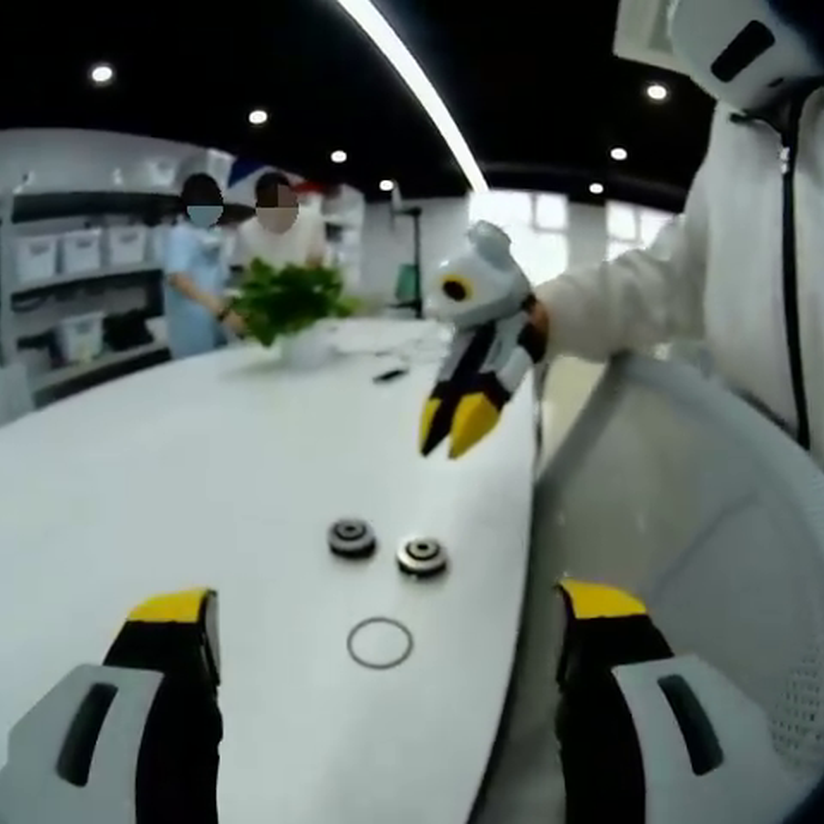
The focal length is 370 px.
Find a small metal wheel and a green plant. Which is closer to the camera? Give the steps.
Small metal wheel: at (349, 536), depth ≈ 30.0 cm
Green plant: at (280, 301), depth ≈ 87.9 cm
Depths: 30.0 < 87.9
Answer: small metal wheel
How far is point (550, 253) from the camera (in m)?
4.319
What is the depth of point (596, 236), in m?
3.977
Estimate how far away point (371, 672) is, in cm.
19.5
